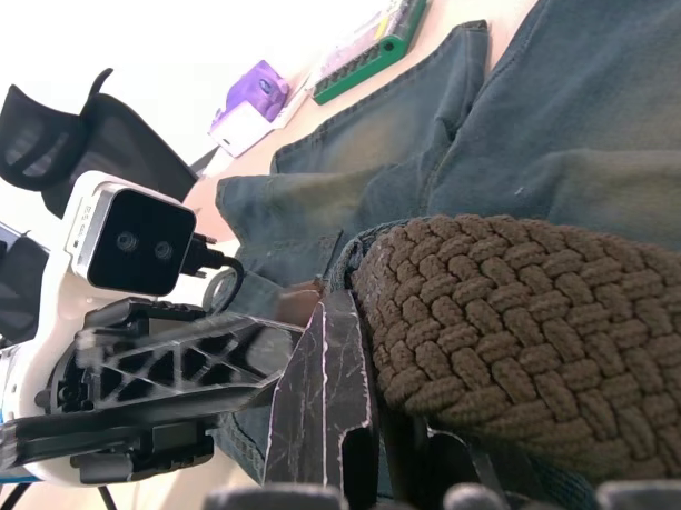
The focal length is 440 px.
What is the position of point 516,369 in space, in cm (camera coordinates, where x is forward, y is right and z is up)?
(5.9, 2.4, -1.6)

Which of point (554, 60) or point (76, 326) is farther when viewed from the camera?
point (554, 60)

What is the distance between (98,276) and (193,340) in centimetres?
4.4

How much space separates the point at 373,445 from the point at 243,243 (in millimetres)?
391

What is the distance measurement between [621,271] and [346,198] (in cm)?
27.6

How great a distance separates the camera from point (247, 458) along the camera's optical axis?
0.753 feet

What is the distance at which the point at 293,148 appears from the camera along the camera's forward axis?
1.598ft

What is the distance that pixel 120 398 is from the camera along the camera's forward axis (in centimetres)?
13.6

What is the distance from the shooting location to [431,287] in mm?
68

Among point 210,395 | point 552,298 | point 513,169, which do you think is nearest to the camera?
point 552,298

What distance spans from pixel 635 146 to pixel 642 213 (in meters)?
0.038

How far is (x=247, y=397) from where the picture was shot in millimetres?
133

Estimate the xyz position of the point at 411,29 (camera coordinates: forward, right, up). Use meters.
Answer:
(0.452, 0.073, 0.233)

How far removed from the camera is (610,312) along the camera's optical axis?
0.061 meters

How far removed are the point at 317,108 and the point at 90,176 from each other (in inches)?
16.10

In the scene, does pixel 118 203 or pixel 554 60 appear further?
pixel 554 60

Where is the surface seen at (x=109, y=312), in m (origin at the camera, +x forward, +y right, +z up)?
(0.151, -0.081, -0.020)

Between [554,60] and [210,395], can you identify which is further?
[554,60]

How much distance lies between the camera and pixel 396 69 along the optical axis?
1.437 ft

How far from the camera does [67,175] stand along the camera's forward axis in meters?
0.961

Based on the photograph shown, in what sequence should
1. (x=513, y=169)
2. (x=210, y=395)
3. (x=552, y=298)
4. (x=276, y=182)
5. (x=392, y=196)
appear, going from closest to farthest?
(x=552, y=298) → (x=210, y=395) → (x=513, y=169) → (x=392, y=196) → (x=276, y=182)

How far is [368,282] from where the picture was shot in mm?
80
